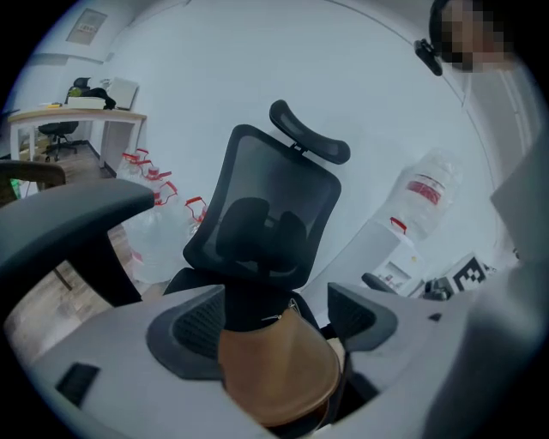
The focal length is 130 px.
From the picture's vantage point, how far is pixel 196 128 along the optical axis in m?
0.559

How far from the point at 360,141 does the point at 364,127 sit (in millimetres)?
77

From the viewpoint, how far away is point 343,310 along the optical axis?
0.195 feet

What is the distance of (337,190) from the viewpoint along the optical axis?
1.864 feet

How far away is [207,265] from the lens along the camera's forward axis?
405 mm

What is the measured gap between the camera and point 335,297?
0.220 feet

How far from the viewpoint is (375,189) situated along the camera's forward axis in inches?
22.75

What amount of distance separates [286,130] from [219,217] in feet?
1.233

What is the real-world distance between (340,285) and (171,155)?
3.108 ft

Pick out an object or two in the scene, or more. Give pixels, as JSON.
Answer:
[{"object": "long desk", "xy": [77, 117]}, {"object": "notice", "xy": [85, 27]}, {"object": "walls", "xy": [257, 59]}]

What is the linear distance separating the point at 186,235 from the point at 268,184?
40.3 cm

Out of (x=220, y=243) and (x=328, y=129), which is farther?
(x=328, y=129)

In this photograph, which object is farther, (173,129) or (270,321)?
(173,129)

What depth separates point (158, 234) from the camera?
1.418 feet

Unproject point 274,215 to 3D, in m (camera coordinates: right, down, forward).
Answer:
(-0.005, -0.013, 0.454)

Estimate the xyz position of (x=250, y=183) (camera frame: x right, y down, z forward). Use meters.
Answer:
(-0.087, -0.126, 0.432)

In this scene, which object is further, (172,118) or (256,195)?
(172,118)

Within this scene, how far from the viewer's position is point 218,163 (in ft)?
1.991
